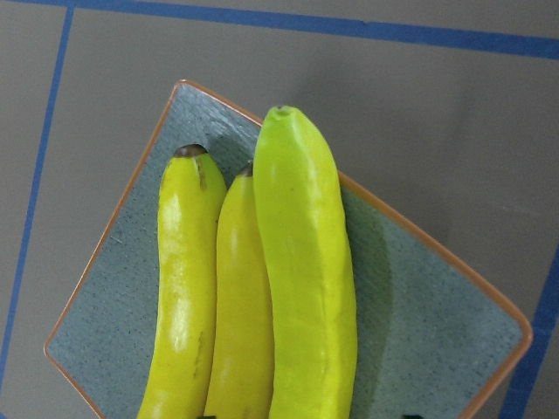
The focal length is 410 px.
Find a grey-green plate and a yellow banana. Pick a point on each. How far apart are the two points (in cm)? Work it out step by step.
Grey-green plate: pixel (443, 336), depth ≈ 17.4 cm
Yellow banana: pixel (193, 185), depth ≈ 20.9 cm
Offset across the image ≈ 13.3 cm
Depth offset = 20.9 − 17.4 = 3.5 cm
Distance = √(offset across the image² + depth offset²) = √(13.3² + 3.5²) = 13.8 cm
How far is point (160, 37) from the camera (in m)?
0.313
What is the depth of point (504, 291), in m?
0.211
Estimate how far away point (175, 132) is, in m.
0.232
